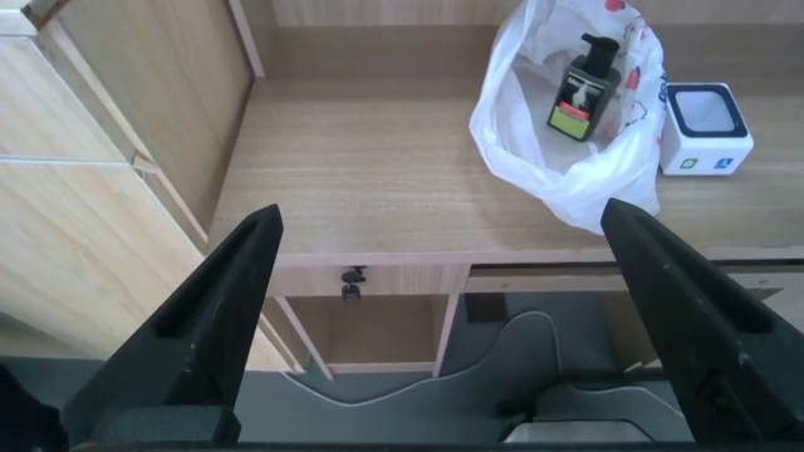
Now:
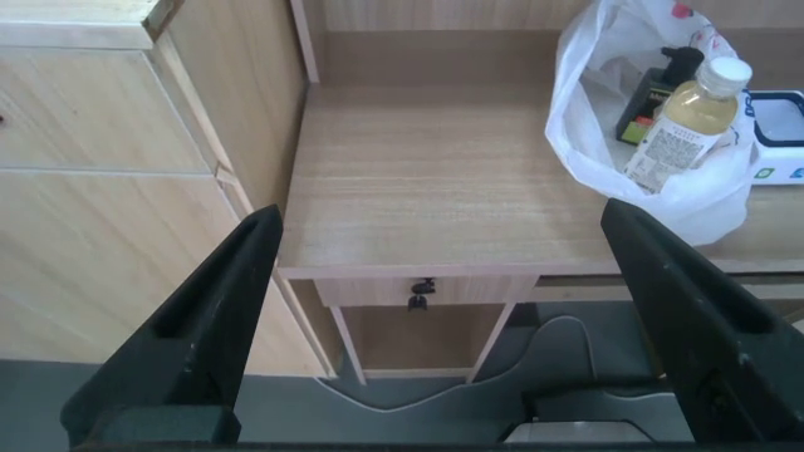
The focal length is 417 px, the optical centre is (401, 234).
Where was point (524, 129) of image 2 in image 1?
[462, 121]
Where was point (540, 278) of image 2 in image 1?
[472, 267]
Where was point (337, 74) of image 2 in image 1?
[283, 69]
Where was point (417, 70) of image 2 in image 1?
[363, 65]
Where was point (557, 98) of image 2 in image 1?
[484, 90]
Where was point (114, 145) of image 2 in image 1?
[25, 132]
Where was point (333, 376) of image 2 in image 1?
[300, 370]
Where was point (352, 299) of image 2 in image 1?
[291, 289]
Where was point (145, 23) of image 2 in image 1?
[25, 9]
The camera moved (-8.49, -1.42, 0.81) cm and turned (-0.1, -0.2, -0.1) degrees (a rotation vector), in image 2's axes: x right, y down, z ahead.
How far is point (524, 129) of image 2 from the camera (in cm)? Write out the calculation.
In image 1: (462, 121)
Lens distortion: small
With the camera's turn undone = (462, 121) rotated by (0.1, 0.2, 0.1) degrees = (464, 120)
Parallax in x = 464 − 524 = -60 px
Pixels from centre = 464 − 401 = 63 px
Depth = (focal length × move right − pixels from centre × move ahead) / parallax = (417 × (-8.49) − 63 × 0.81) / (-60) = (-3540.33 − 51.03) / (-60) = -3591.36 / (-60) = 59.9 cm
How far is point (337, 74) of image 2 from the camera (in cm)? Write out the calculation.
In image 1: (283, 69)
Lens distortion: small
With the camera's turn undone = (283, 69) rotated by (0.1, 0.2, 0.1) degrees = (285, 68)
Parallax in x = 285 − 337 = -52 px
Pixels from centre = 285 − 401 = -116 px
Depth = (focal length × move right − pixels from centre × move ahead) / parallax = (417 × (-8.49) − (-116) × 0.81) / (-52) = (-3540.33 − (-93.96)) / (-52) = -3446.37 / (-52) = 66.3 cm
